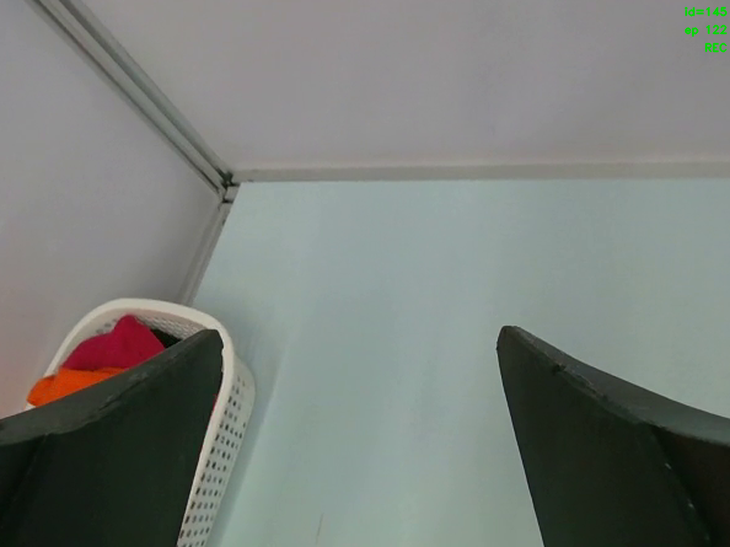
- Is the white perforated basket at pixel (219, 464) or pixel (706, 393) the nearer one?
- Pixel (706, 393)
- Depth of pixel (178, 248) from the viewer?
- 675mm
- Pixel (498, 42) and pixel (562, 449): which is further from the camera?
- Pixel (498, 42)
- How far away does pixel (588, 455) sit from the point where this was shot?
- 91mm
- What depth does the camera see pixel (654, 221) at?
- 457mm
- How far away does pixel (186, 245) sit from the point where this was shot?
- 686mm
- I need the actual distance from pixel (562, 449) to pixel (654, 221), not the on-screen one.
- 434mm
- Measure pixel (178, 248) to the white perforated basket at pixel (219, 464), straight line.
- 341mm
